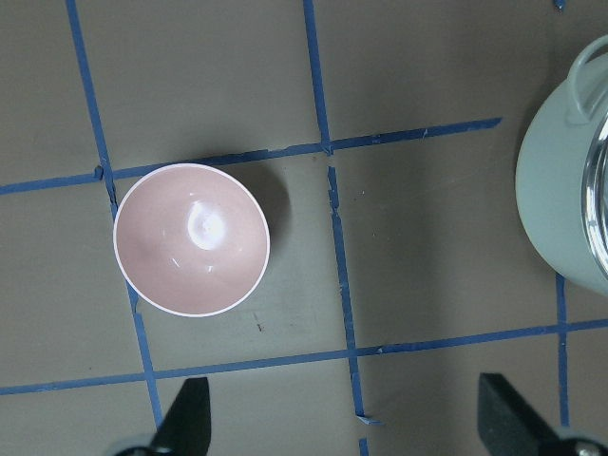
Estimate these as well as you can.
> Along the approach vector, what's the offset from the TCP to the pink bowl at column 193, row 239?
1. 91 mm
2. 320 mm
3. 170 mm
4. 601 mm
2.
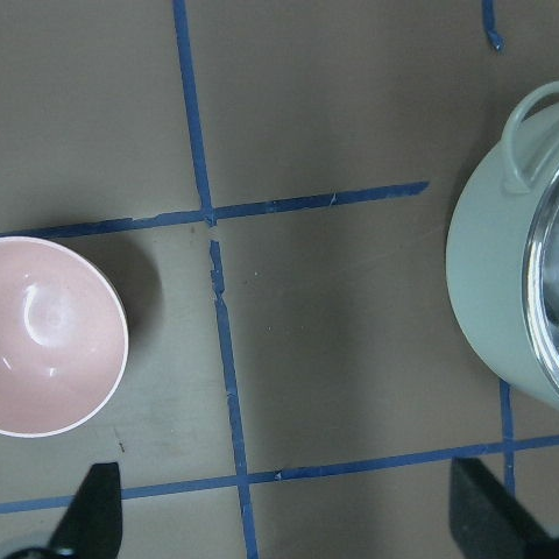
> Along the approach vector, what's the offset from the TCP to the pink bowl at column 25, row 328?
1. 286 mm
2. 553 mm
1.
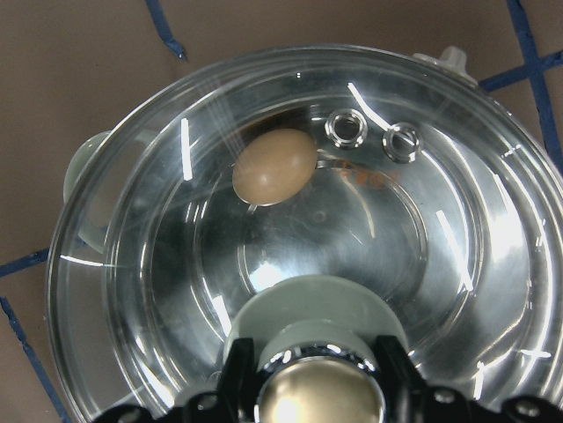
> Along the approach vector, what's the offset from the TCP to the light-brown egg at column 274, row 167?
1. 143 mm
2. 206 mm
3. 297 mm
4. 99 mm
4.
